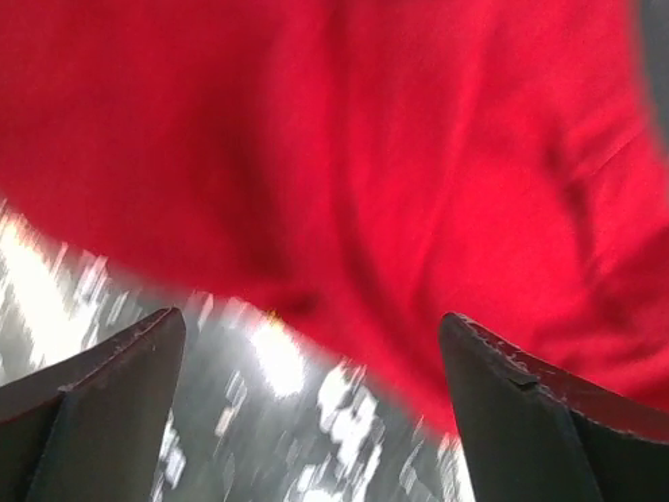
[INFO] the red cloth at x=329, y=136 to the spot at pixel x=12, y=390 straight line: 0.173m
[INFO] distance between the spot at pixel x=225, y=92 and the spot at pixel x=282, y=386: 0.140m
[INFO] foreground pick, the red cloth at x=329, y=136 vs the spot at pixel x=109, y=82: the spot at pixel x=109, y=82
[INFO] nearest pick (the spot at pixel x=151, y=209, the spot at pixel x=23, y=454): the spot at pixel x=23, y=454
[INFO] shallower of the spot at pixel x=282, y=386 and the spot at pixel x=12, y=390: the spot at pixel x=12, y=390
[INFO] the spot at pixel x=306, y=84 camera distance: 0.227m
